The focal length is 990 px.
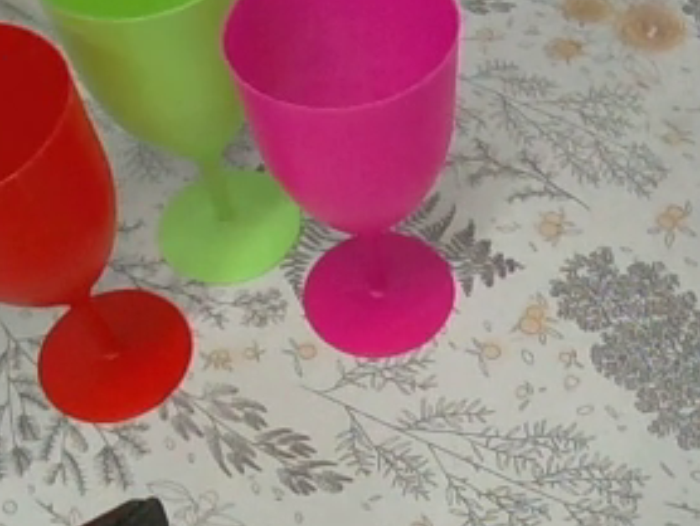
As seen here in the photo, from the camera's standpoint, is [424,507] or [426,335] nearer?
[424,507]

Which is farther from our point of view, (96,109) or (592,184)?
(96,109)

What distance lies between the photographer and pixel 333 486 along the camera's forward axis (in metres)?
0.434

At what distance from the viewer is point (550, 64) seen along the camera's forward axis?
57.9 centimetres

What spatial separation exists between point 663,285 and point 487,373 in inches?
3.99

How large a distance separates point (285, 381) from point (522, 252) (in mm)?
136

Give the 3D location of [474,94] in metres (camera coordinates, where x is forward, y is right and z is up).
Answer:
(0.570, 0.071, 0.094)

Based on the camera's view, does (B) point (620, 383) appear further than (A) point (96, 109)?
No

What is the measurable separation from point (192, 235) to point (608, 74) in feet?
0.822

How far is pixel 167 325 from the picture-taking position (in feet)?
1.623

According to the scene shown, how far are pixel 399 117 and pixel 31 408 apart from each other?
0.797ft

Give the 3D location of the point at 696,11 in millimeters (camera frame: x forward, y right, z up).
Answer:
(594, 208, 150)

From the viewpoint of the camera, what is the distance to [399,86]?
1.359ft

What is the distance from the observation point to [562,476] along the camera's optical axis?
42.4 cm

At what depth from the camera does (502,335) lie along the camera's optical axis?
0.472 meters

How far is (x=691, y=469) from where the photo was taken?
41.9 cm

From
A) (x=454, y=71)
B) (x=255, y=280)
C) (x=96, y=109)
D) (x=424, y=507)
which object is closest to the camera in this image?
(x=454, y=71)

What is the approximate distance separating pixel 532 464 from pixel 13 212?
0.771ft

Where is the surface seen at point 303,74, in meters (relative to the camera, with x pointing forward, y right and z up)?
(0.410, -0.017, 0.074)

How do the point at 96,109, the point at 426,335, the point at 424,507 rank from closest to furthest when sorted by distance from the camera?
the point at 424,507 → the point at 426,335 → the point at 96,109

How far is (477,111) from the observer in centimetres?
56.2

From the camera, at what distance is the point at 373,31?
403 mm

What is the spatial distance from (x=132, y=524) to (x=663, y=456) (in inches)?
13.37
